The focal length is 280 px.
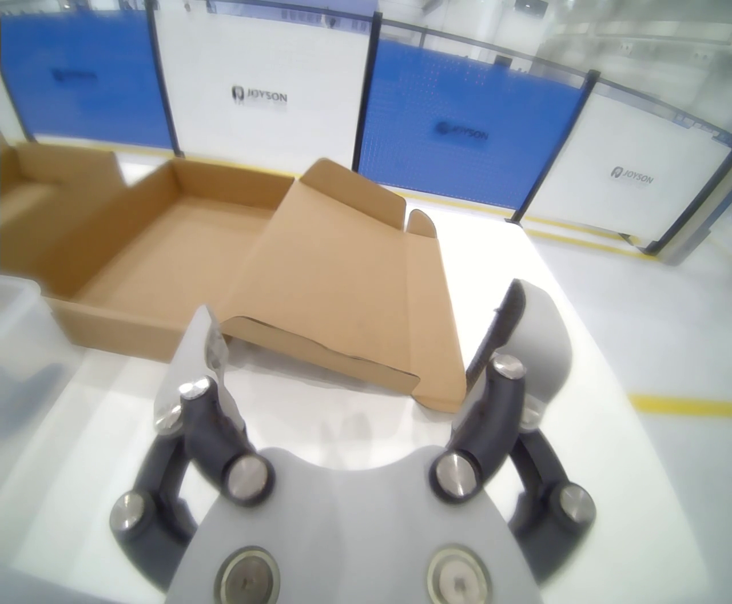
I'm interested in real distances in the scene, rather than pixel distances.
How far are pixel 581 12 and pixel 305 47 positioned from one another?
1.777m

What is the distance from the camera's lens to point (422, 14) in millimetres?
1584

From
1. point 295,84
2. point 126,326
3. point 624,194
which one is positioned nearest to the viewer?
point 126,326

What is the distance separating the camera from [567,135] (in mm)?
2002

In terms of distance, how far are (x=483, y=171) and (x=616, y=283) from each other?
1.419m

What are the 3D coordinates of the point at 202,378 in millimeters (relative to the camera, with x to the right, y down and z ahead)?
(-47, 26, 81)

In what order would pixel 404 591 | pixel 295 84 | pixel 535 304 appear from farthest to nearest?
pixel 295 84
pixel 535 304
pixel 404 591

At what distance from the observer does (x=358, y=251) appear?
0.398 metres

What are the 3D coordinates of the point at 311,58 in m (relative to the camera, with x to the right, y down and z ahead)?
(-0.315, -1.539, 1.758)

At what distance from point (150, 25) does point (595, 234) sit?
403.9 cm

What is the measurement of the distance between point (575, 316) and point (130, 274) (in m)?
0.646

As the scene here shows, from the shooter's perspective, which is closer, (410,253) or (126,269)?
(126,269)

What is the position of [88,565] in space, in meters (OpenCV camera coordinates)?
(-0.188, 0.191, 0.162)

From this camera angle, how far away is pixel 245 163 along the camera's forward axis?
227.9 centimetres

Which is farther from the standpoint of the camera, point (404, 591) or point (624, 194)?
point (624, 194)

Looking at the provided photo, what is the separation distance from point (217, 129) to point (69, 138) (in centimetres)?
140.3

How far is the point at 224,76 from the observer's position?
6.040ft

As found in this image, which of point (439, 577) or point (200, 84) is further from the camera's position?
point (200, 84)

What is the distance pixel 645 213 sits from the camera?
2.386 m

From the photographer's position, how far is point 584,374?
0.344 metres

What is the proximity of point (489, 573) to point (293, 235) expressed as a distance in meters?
0.351

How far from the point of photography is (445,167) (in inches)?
87.20

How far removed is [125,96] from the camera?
1.945m
